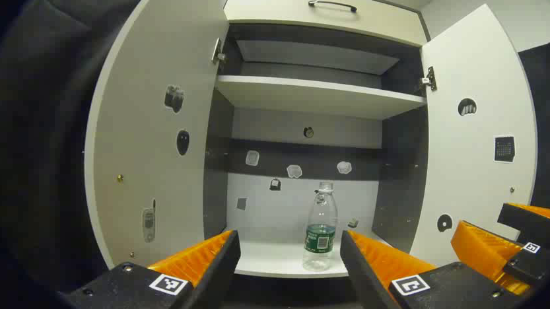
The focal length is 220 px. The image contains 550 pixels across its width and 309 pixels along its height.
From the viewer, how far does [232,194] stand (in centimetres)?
63.7

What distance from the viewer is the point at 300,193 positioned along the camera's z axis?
0.625m

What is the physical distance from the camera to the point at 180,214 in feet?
0.882

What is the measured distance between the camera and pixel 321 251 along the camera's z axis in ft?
1.238

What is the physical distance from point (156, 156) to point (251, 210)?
1.548ft

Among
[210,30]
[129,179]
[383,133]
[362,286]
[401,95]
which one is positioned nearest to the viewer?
[362,286]

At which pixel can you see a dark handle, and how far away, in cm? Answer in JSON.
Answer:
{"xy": [332, 5], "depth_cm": 35.0}

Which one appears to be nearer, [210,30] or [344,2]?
[210,30]

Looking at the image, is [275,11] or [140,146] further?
[275,11]

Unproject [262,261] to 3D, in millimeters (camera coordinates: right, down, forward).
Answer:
(-33, 276, 421)

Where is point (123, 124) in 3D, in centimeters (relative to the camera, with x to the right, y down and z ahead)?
(-13.3, -2.6, 14.9)

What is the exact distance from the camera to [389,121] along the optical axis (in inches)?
21.93

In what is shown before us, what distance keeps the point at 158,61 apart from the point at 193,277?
221 millimetres

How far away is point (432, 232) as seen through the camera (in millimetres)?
296

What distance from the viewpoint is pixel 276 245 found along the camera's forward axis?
52.7 centimetres

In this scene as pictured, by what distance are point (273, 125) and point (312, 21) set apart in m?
0.358

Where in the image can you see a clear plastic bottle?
[321,227]

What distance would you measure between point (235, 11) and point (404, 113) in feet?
1.678

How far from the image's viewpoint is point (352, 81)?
600mm
